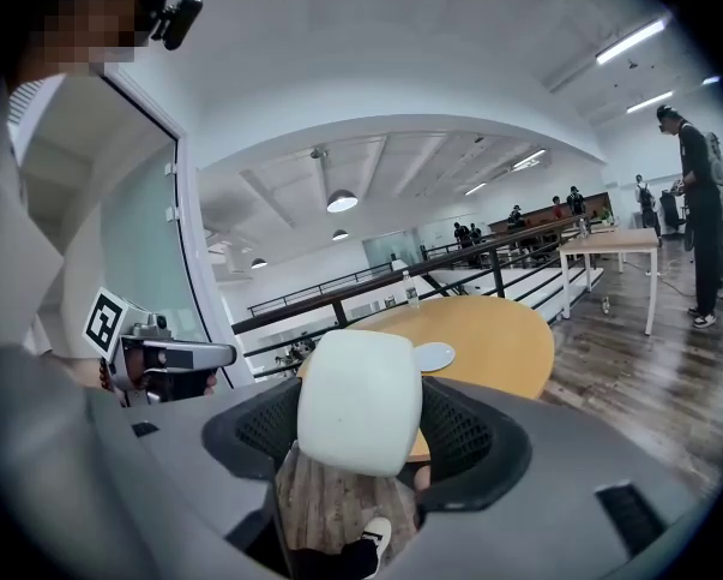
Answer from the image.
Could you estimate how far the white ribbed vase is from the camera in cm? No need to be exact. no white ribbed vase in this image
